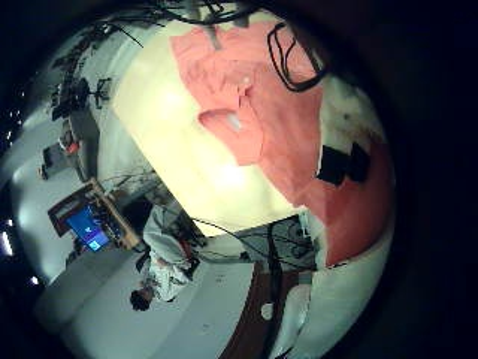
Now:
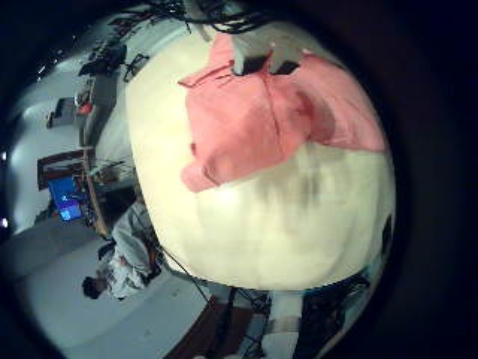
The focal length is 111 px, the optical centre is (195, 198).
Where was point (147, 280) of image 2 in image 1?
[189, 273]
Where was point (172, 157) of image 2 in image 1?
[177, 134]
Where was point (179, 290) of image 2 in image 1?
[223, 275]
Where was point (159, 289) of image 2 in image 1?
[203, 280]
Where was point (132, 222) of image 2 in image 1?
[158, 221]
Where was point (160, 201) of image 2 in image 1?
[179, 174]
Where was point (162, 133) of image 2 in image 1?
[161, 122]
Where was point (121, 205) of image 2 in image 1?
[142, 216]
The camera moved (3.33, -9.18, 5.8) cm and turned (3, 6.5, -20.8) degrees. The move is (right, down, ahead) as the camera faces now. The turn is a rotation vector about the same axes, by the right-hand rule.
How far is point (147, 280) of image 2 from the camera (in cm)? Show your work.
Same point in image 1: (189, 273)
Lens distortion: too large to triangulate
Depth by eye ≈ 96.2 cm
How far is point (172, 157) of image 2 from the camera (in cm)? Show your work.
Same point in image 1: (177, 134)
Lens distortion: too large to triangulate
Depth by eye ≈ 24.9 cm
